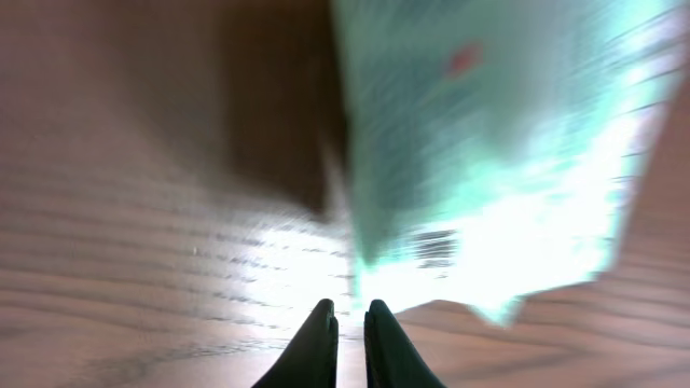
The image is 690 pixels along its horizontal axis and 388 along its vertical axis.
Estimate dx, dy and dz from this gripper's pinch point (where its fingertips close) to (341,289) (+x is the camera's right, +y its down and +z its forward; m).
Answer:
(-0.001, 0.000, 0.028)

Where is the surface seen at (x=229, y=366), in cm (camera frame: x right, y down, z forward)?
(-4.5, 6.5, 13.2)

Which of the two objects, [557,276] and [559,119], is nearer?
[559,119]

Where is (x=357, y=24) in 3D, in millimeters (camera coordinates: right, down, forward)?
(2, -43, 88)

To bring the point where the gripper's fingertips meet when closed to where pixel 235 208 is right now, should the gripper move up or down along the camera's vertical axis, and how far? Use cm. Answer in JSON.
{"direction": "up", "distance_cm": 3.0}

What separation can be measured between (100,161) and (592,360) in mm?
203

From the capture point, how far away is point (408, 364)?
0.200 ft

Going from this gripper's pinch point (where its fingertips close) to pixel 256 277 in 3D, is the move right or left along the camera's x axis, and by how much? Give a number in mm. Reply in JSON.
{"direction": "left", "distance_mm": 30}

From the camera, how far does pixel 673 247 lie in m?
0.133

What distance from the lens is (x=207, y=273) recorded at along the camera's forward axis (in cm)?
11.5

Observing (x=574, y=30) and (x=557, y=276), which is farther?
(x=557, y=276)

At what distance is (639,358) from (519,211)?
110 millimetres

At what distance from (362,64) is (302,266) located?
67mm

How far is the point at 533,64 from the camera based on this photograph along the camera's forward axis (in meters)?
0.095

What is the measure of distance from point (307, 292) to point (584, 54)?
0.365 feet

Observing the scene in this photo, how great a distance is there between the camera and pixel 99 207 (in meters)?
0.103

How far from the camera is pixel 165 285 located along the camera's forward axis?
115mm

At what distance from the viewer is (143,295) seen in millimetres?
116

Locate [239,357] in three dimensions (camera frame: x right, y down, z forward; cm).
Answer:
(-4.1, 6.1, 13.1)

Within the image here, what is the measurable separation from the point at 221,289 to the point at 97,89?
6.9 centimetres

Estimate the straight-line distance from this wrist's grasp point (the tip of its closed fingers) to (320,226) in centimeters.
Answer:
3.0

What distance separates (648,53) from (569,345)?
116mm

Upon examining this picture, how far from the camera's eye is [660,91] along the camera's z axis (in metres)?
0.107

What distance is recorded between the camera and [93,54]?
0.286ft
